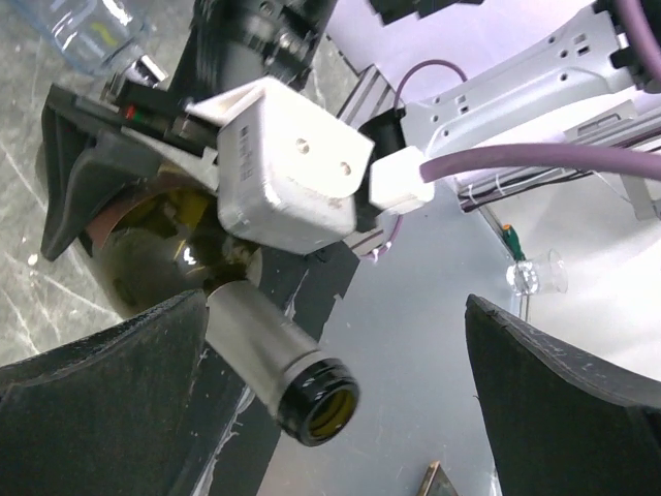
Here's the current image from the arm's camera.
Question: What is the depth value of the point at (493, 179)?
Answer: About 31.1 in.

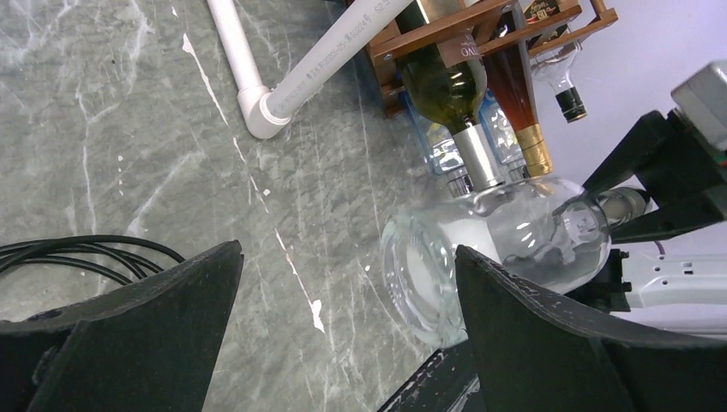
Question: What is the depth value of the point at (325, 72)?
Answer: About 11.2 in.

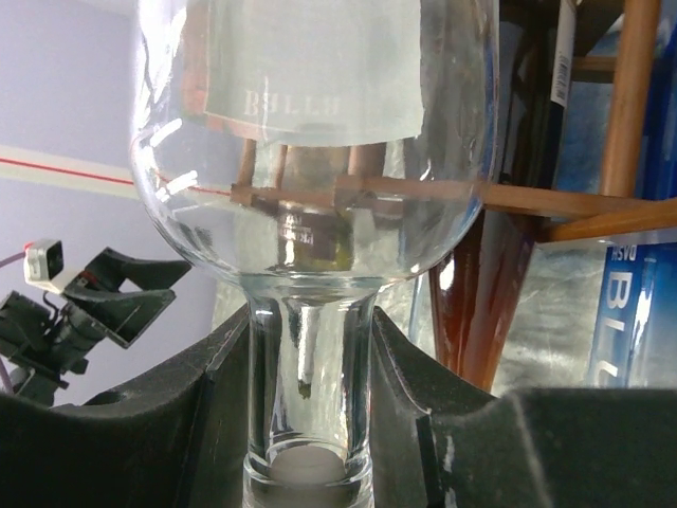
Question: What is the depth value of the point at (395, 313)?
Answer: About 20.4 in.

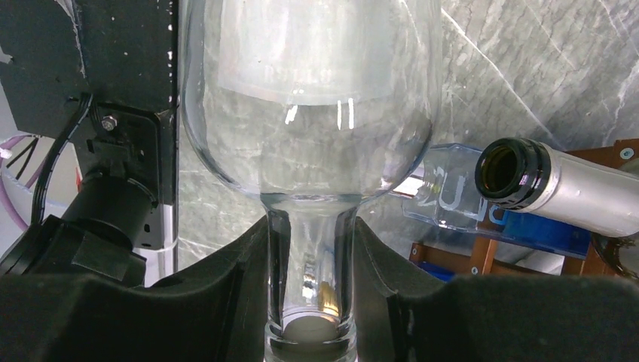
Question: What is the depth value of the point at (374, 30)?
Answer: About 3.5 in.

